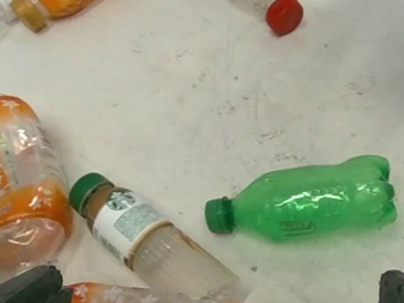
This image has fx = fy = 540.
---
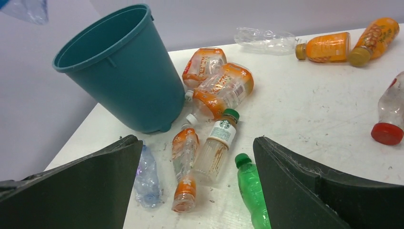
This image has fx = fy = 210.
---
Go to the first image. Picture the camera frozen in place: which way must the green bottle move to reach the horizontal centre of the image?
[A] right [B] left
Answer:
[B] left
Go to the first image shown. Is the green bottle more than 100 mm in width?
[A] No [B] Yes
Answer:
[A] No
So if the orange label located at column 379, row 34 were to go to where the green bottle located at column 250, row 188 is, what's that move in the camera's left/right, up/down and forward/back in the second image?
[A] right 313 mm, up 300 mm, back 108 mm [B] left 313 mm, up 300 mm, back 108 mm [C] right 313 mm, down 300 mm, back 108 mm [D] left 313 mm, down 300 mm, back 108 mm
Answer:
[D] left 313 mm, down 300 mm, back 108 mm
